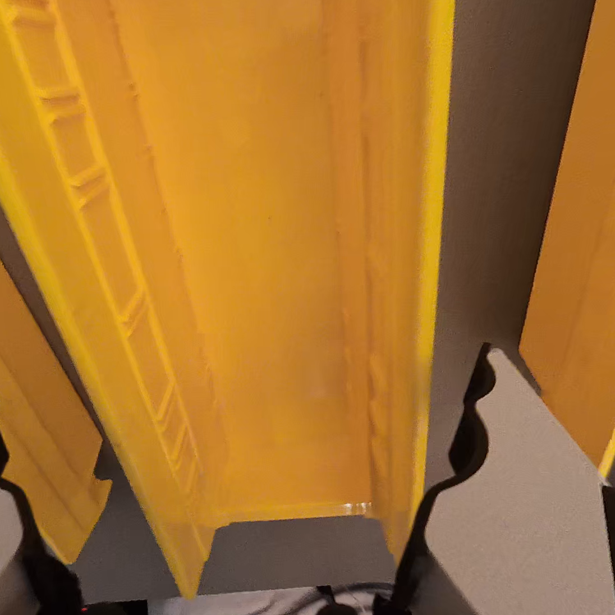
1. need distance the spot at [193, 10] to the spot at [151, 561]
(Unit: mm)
407 millimetres.
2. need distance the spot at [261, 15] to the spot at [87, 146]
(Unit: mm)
86 millimetres.
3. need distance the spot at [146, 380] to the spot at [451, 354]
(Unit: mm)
194 millimetres.
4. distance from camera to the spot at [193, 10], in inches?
7.2 inches.
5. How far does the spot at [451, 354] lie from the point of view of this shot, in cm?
29.3 centimetres.
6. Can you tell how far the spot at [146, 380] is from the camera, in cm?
16.5 centimetres.
